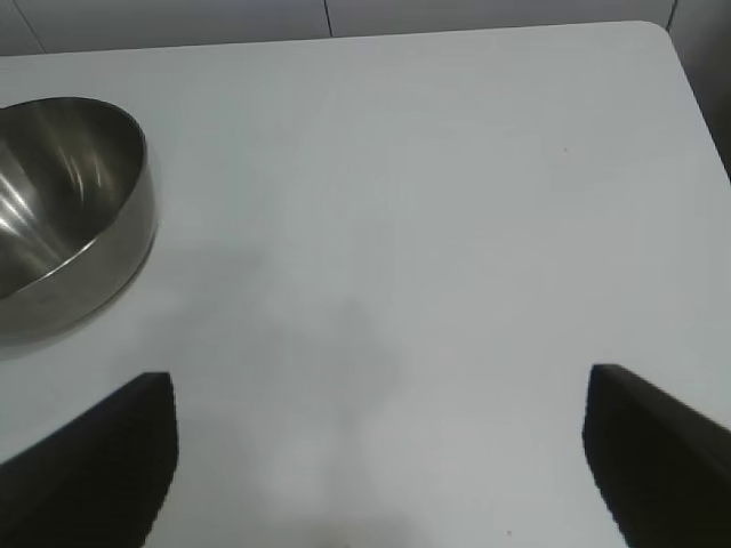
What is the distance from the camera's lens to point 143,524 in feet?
0.351

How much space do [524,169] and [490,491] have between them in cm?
27.3

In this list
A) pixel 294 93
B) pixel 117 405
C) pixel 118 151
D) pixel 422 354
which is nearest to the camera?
pixel 117 405

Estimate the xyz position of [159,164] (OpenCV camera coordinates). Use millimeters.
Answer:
(-192, -88, 539)

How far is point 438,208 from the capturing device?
0.474m

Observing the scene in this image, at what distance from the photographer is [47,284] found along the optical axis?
1.165 feet

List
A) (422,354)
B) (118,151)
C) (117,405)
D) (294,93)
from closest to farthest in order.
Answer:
(117,405)
(422,354)
(118,151)
(294,93)

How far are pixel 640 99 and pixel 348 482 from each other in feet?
1.407

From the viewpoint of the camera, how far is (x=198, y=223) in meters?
0.486

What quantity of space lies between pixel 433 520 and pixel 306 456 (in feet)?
0.267

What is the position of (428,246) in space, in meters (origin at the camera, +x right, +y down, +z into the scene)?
(0.046, -0.012, 0.449)

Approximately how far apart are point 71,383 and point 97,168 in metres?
0.191

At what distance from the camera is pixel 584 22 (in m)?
0.678

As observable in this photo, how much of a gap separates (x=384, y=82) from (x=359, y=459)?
38.9cm

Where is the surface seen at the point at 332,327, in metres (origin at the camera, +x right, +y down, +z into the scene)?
(-0.025, 0.046, 0.408)

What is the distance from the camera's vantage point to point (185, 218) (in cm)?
49.0

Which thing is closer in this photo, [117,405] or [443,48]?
[117,405]

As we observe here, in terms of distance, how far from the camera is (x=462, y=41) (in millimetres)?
631

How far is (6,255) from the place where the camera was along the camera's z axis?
1.558 feet

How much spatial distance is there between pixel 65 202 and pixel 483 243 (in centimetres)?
35.1

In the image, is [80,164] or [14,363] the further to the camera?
[80,164]

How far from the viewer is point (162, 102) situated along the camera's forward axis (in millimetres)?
605
